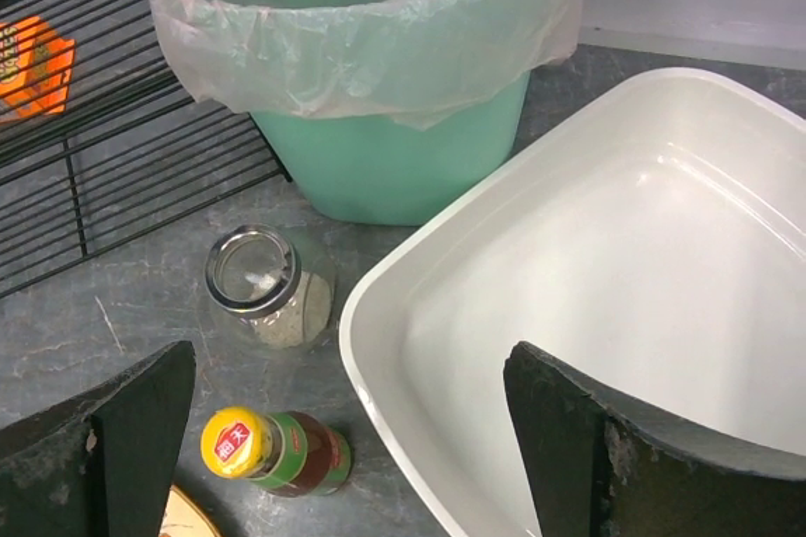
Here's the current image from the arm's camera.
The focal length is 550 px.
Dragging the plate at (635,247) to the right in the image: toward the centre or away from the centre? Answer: away from the centre
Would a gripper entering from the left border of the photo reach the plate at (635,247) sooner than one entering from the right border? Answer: no
